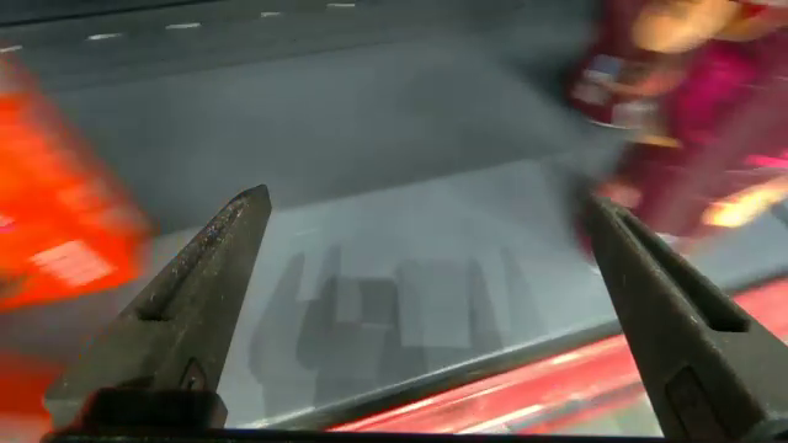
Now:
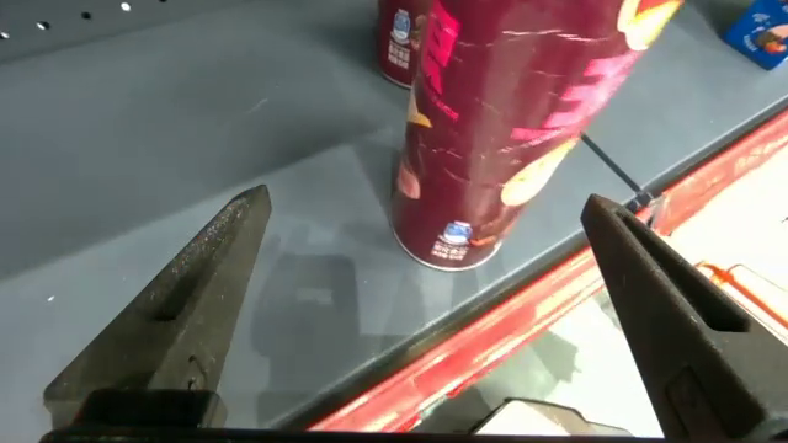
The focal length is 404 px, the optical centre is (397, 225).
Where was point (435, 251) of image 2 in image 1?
hidden
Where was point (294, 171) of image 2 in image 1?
[489, 174]
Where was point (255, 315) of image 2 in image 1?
[452, 280]
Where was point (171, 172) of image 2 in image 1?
[392, 158]
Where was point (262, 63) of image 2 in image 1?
[465, 84]
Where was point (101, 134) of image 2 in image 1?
[342, 121]
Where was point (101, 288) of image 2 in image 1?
[339, 233]
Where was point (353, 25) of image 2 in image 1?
[543, 63]
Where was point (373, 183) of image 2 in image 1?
[555, 196]
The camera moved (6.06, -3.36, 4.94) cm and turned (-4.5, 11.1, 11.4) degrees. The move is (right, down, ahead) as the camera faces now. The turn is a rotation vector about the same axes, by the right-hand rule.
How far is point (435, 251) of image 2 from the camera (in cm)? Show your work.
Same point in image 1: hidden, so can't triangulate
Depth by eye ~ 20.7 cm
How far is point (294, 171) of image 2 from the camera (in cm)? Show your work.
Same point in image 1: (489, 174)
Lens distortion: small
With the camera's turn undone = (489, 174) rotated by (4.5, -11.1, -11.4) degrees = (396, 134)
Parallax in x = 396 - 294 = 102 px
Pixels from centre = 396 - 397 = -1 px
Depth = (focal length * move right - pixels from centre * move ahead) / parallax = (404 * 6.06 - (-1) * 4.94) / 102 = (2448.24 - (-4.94)) / 102 = 2453.18 / 102 = 24.1 cm
